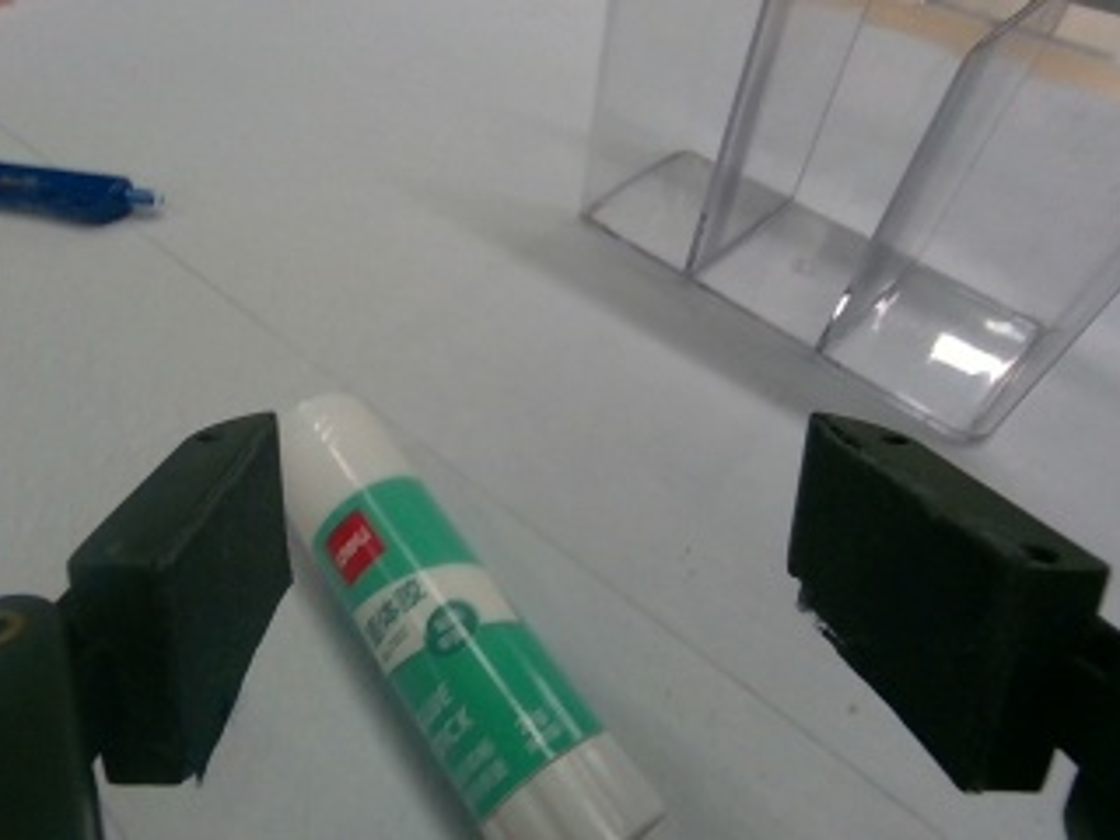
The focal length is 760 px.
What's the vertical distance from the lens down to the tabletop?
It's 0.142 m up.
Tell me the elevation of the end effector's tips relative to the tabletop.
The drop is 0.052 m.
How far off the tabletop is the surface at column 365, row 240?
It's 0.000 m up.
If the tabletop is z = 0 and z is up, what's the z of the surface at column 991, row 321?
Its height is 0.032 m.
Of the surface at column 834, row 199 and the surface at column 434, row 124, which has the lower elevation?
The surface at column 434, row 124 is lower.
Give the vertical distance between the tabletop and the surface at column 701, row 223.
It's 0.020 m up.
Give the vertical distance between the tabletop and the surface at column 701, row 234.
Its height is 0.017 m.
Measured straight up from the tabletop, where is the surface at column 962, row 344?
Its height is 0.023 m.
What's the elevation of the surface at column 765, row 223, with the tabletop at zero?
It's 0.029 m up.
